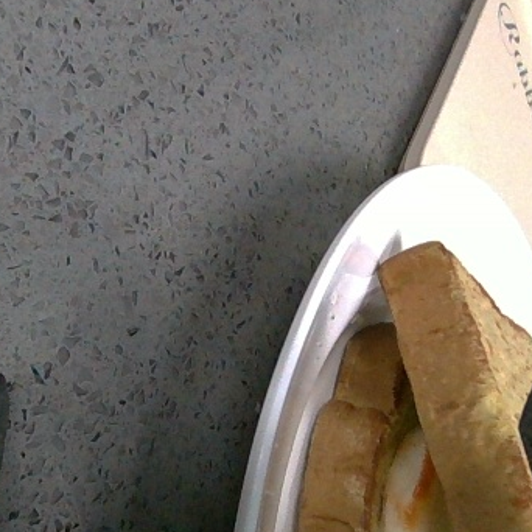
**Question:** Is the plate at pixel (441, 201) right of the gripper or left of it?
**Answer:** My answer: right.

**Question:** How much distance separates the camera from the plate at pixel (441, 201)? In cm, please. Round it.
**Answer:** It's 17 centimetres away.

